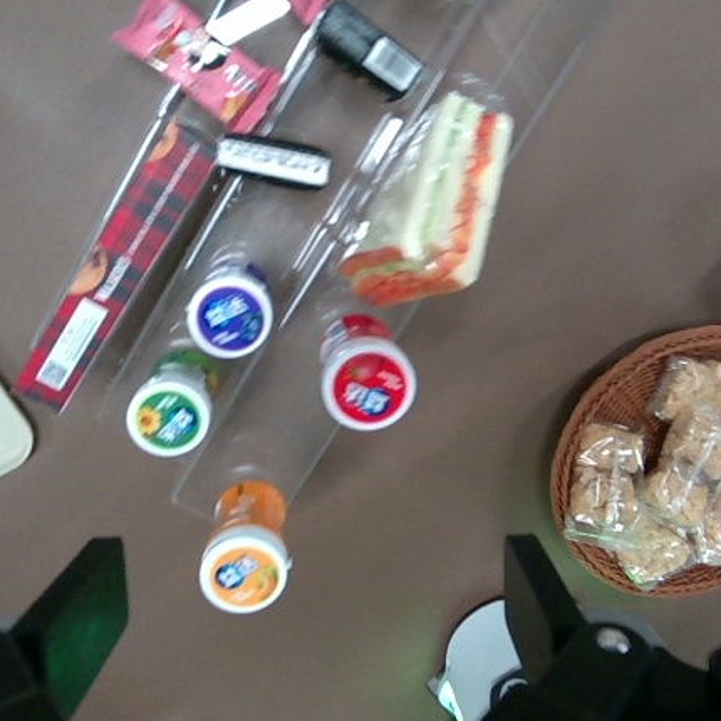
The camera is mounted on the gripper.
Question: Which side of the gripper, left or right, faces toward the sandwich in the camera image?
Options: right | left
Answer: right

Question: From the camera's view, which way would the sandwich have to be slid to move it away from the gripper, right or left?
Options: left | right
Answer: right

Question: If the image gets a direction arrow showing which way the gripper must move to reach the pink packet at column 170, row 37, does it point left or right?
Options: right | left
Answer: left

